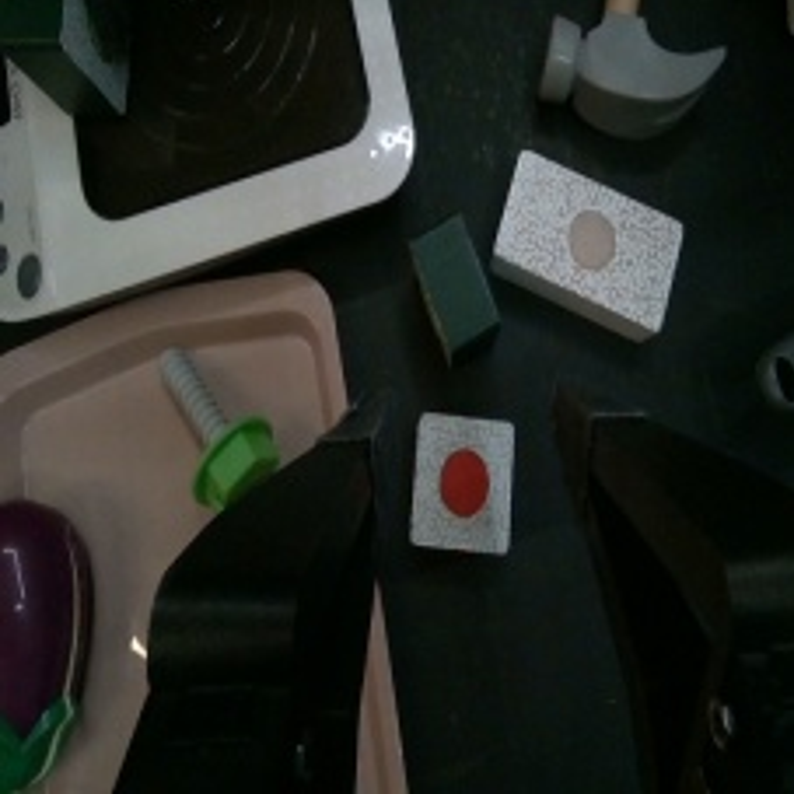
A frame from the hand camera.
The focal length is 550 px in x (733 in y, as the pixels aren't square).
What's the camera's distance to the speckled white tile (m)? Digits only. 0.204
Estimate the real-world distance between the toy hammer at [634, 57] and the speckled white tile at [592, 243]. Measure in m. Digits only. 0.059
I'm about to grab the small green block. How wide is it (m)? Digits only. 0.021
